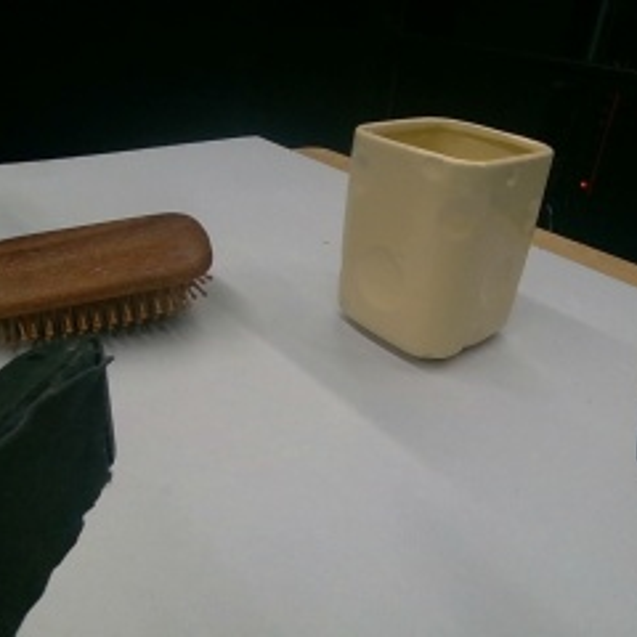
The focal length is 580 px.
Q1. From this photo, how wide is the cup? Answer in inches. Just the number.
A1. 3.8

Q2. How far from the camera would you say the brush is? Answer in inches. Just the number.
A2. 11.1

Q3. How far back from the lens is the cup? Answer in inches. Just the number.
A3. 10.0

